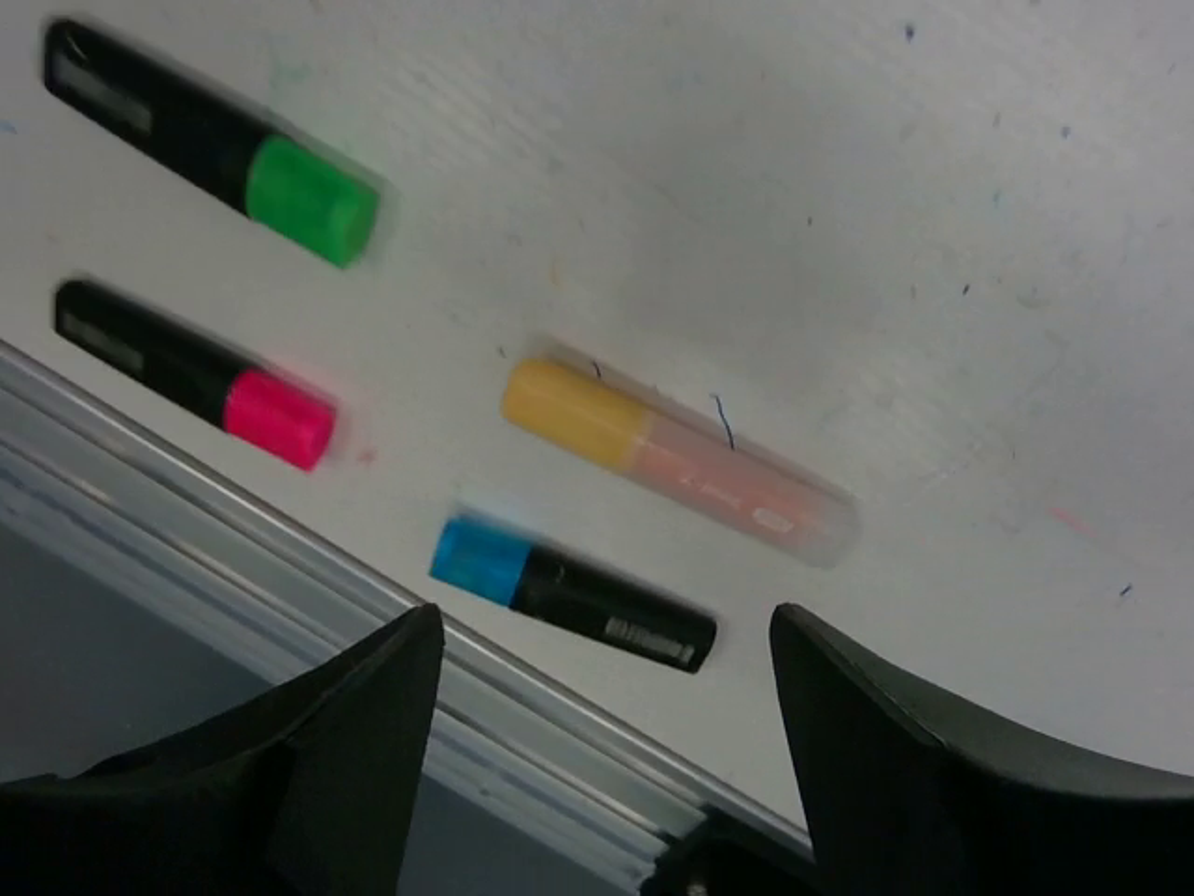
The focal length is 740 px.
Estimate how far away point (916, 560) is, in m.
0.238
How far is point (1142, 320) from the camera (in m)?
0.190
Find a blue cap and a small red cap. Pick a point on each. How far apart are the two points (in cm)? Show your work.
Blue cap: pixel (478, 559), depth ≈ 26.2 cm
Small red cap: pixel (271, 411), depth ≈ 25.1 cm
Offset in the image plane ≈ 8.7 cm
Depth offset = 26.2 - 25.1 = 1.1 cm
Straight-line distance = √(offset in the image plane² + depth offset²) = √(8.7² + 1.1²) = 8.8 cm
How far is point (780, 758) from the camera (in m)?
0.294
